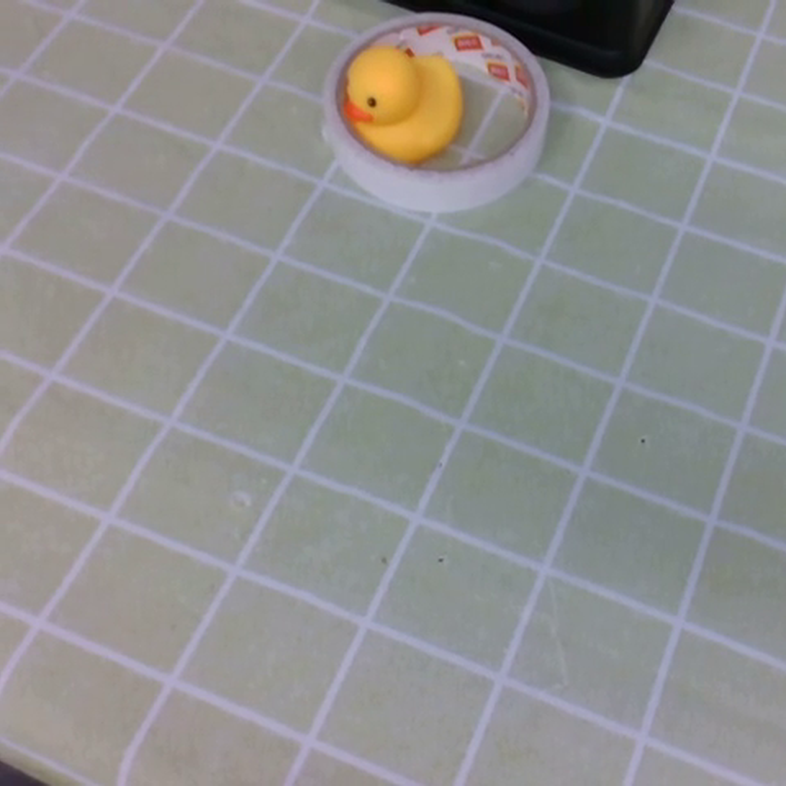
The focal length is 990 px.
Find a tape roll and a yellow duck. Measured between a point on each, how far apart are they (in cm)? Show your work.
Tape roll: at (475, 45), depth ≈ 43.7 cm
Yellow duck: at (402, 107), depth ≈ 39.1 cm
Difference in the image plane ≈ 4.9 cm
Depth difference = 43.7 - 39.1 = 4.6 cm
Straight-line distance = sqrt(difference in the image plane^2 + depth difference^2) = sqrt(4.9^2 + 4.6^2) = 6.7 cm
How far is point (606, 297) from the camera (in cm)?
39.6
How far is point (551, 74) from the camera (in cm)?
44.7
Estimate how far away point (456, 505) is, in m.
0.351
